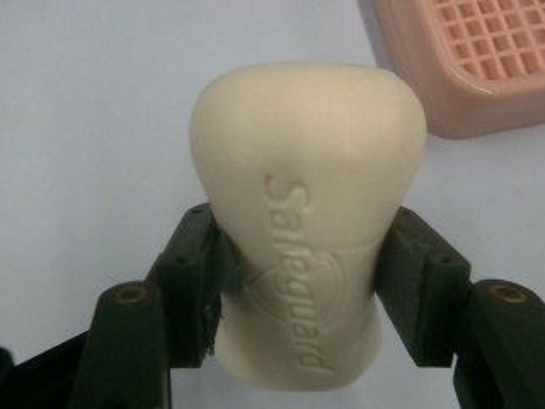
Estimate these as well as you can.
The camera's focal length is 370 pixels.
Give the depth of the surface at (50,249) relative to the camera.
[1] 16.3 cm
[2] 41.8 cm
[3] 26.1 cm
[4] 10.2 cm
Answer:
[1] 16.3 cm
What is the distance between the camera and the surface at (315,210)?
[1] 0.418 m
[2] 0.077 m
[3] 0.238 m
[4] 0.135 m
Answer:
[2] 0.077 m
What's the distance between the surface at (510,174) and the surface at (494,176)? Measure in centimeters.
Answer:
0.7 cm
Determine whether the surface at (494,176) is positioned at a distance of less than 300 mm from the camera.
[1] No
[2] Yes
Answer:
[2] Yes
